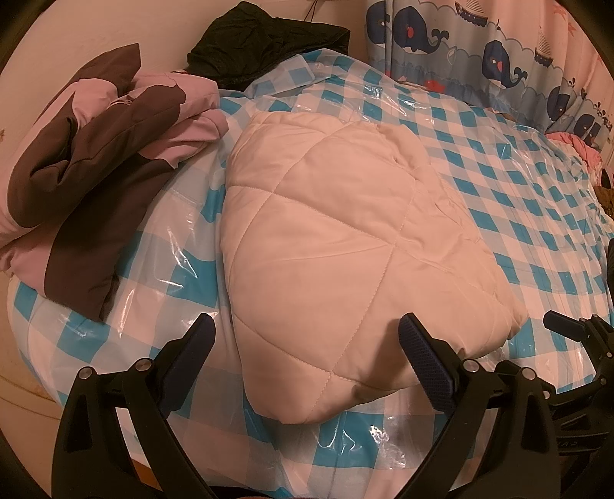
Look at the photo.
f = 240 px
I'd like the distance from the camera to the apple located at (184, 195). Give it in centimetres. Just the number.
Not in view.

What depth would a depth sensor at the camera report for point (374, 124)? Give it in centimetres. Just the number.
25.4

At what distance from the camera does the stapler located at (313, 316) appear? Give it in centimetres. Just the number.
Not in frame.

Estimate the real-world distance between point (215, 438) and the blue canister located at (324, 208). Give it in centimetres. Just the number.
No blue canister in view.

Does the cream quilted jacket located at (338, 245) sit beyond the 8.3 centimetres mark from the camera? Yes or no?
Yes.

